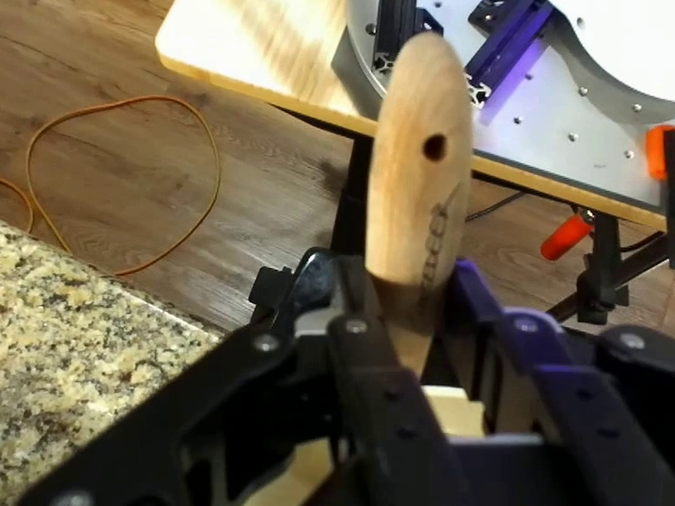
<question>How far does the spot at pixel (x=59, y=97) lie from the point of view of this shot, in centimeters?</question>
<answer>143.6</answer>
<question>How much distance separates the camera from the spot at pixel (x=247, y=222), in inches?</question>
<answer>54.5</answer>
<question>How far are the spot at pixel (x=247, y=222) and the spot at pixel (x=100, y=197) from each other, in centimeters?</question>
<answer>33.1</answer>
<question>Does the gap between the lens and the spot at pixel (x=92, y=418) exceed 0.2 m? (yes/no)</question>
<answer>yes</answer>
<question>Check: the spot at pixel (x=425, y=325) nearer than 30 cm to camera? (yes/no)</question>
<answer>yes</answer>
